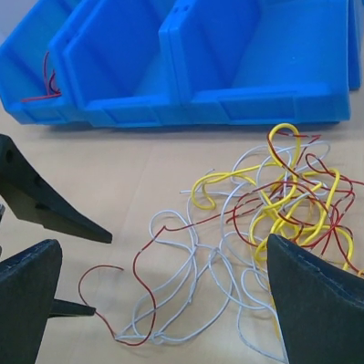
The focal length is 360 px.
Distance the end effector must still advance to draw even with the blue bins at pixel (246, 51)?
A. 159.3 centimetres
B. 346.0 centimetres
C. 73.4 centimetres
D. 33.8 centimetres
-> D
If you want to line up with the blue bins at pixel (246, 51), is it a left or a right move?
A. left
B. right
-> B
